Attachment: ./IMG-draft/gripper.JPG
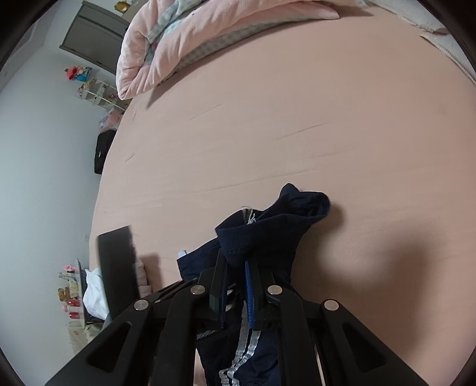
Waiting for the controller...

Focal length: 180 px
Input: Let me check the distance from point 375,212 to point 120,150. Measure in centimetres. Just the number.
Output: 88.3
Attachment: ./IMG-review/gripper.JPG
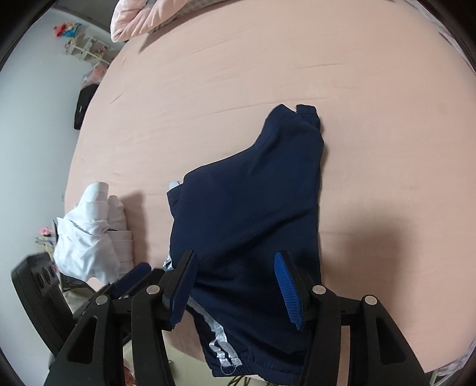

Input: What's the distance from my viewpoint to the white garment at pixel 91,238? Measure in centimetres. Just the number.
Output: 21.8
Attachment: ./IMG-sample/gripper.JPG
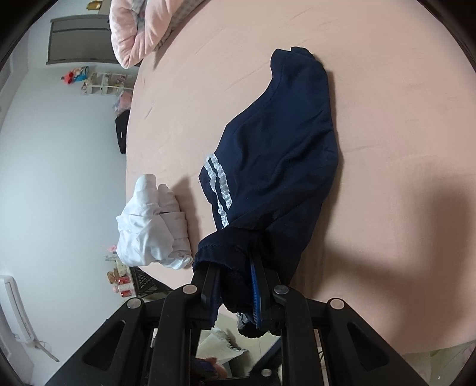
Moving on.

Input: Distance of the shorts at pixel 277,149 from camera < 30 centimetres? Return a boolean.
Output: true
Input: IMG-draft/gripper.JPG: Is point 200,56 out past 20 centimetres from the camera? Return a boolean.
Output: true
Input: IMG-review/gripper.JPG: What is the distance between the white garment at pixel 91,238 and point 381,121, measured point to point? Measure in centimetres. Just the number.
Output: 40.3
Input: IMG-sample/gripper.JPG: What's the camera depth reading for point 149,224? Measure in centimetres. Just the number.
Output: 27.6
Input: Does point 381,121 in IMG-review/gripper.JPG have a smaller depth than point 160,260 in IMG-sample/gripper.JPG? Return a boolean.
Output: true
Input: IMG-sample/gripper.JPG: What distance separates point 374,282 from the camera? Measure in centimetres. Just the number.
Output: 12.4
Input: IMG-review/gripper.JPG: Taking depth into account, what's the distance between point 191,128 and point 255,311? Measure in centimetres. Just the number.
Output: 25.6
